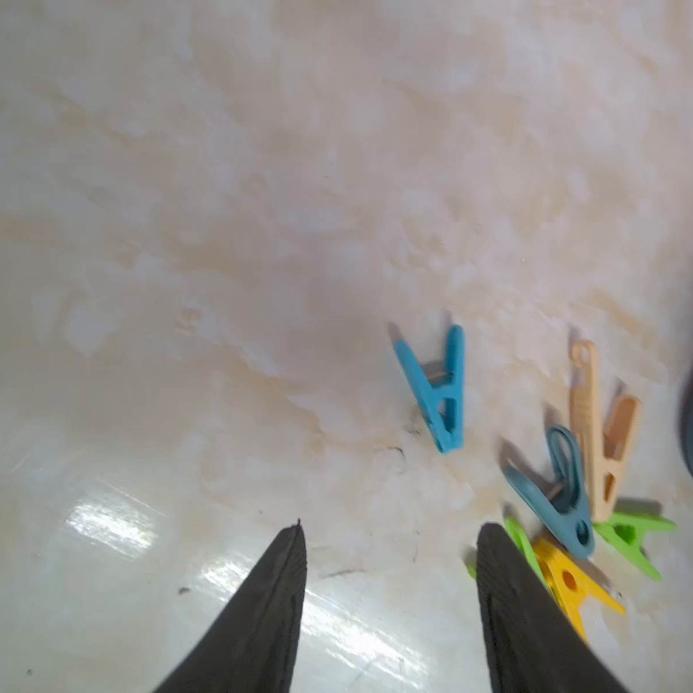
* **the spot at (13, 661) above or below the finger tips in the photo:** below
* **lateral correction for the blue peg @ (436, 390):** right
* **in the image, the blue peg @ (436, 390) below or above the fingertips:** above
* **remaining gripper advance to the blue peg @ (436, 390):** 66 millimetres
